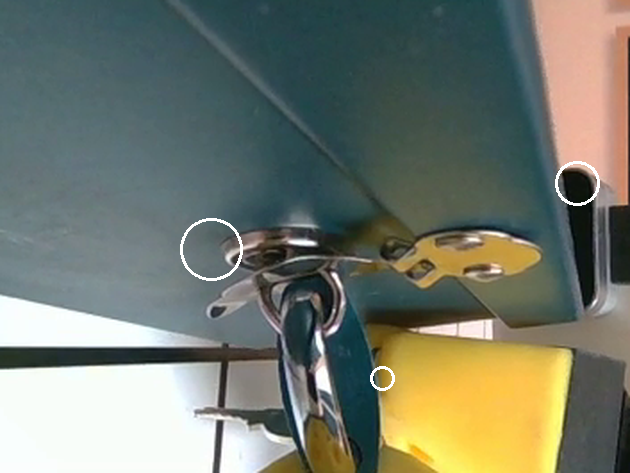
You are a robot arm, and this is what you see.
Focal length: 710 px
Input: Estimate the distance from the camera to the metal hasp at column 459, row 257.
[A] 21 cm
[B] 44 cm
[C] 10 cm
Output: C
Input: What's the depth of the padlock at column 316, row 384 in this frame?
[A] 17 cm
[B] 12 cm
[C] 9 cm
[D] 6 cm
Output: C
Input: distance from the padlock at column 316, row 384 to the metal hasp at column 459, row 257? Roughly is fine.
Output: 3 cm.
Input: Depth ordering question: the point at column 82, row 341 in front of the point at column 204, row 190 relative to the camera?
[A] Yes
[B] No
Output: B
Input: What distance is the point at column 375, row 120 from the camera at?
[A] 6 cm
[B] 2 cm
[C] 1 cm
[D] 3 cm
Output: A
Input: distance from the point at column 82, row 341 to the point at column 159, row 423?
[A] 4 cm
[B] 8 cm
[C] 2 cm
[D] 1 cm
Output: A
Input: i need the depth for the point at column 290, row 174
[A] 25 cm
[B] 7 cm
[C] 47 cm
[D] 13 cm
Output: B
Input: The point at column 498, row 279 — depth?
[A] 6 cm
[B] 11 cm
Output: B
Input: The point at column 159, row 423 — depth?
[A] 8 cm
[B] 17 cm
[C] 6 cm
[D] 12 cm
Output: B
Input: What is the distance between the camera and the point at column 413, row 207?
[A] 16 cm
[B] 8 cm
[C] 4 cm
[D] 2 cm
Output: B
